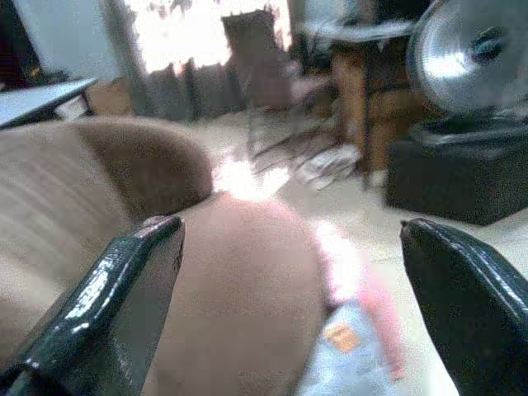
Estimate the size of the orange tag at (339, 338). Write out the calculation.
Physical size ≈ 3.9 cm
Edge pixels: (334, 344), (350, 328)
Size in the image = sqrt((350 - 334)^2 + (344 - 328)^2) = 23 px
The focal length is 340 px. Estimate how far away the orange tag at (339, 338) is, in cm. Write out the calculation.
Distance = focal length * physical size / size in the image = 340 * 3.9 / 23 = 57.7 cm
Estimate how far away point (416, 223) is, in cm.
9.8
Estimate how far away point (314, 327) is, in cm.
60.0
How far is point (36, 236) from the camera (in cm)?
66.8
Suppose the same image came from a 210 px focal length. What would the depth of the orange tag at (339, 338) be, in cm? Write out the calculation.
Distance = focal length * physical size / size in the image = 210 * 3.9 / 23 = 35.6 cm
